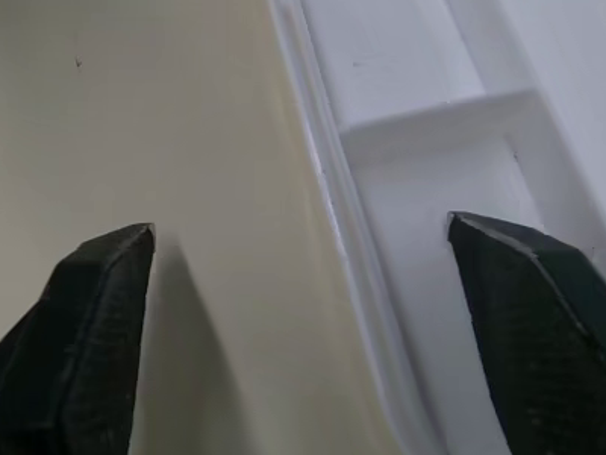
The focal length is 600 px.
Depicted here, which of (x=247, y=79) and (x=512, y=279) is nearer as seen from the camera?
(x=512, y=279)

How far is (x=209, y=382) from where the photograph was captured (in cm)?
10.1

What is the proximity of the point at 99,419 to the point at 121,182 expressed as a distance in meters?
0.06

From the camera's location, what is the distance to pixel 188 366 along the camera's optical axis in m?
0.10

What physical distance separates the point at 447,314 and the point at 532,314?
27 mm

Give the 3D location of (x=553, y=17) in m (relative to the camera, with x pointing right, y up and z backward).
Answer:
(0.053, 0.044, -0.128)

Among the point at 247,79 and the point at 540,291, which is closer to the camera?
the point at 540,291

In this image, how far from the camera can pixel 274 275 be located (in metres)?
0.11

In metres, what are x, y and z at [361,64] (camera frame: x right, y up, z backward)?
(0.012, 0.033, -0.121)

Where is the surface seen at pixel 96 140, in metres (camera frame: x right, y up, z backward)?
(-0.041, 0.017, -0.116)

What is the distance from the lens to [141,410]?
0.10 metres

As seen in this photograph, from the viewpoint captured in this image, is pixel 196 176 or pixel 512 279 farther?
pixel 196 176

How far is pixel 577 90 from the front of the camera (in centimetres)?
12.2

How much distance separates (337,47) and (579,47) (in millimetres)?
50

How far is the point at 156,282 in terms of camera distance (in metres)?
0.11

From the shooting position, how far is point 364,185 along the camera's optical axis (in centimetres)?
11.0

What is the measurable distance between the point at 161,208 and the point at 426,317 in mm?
52

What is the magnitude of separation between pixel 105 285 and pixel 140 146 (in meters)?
0.05

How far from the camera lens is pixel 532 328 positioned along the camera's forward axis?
7.8cm

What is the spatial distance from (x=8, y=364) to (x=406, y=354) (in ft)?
0.20

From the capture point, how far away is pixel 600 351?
6.7 cm
